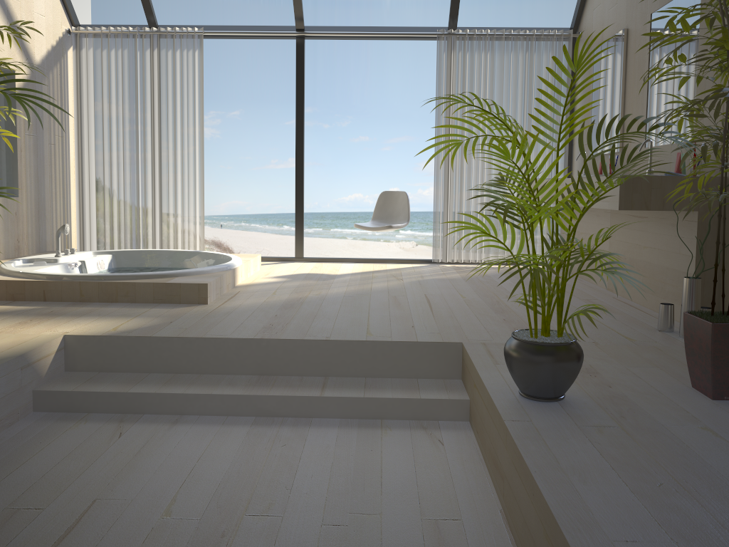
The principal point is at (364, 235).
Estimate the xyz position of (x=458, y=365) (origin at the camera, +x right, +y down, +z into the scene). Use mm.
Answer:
(429, 588, 2868)

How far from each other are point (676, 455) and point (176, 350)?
2.09 m

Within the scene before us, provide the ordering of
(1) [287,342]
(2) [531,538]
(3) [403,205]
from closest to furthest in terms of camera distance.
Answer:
(2) [531,538] → (1) [287,342] → (3) [403,205]

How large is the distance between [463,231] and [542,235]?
3.66m

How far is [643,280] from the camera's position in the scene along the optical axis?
12.6ft

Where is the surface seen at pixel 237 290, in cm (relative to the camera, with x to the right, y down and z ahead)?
(-85, 37, 423)

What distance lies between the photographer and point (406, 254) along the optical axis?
16.1 metres

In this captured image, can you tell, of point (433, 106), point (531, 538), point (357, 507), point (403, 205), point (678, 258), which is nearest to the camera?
point (531, 538)

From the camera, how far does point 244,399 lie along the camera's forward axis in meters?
2.63

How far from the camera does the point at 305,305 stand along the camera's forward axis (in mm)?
3699

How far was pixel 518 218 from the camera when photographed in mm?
5675

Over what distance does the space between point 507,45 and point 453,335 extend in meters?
3.47

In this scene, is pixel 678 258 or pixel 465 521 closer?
pixel 465 521

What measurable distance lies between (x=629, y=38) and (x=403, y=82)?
38.3 ft

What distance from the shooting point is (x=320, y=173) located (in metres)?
16.0

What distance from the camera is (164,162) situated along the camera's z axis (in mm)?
5747

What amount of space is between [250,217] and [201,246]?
10.1 meters

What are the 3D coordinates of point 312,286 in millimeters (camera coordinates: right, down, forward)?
(-362, 358, 4420)

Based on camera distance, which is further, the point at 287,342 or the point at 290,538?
the point at 287,342

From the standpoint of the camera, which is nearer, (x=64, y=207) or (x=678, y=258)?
(x=678, y=258)

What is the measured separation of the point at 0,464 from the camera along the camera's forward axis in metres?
2.16

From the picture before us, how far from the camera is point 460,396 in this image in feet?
8.66

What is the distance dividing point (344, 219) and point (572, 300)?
12285mm
